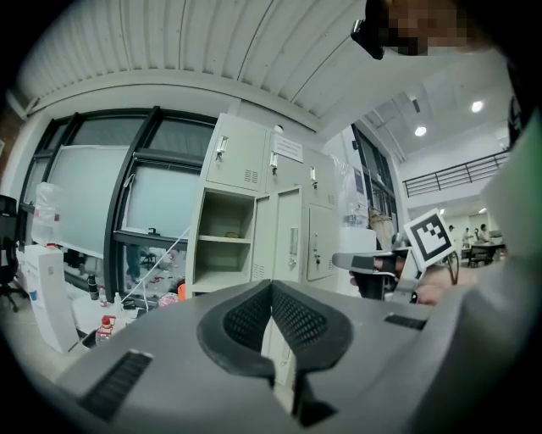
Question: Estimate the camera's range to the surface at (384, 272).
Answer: 5.6 inches

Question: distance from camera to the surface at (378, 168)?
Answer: 147.1 inches

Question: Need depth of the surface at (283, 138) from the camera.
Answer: 29.9 inches

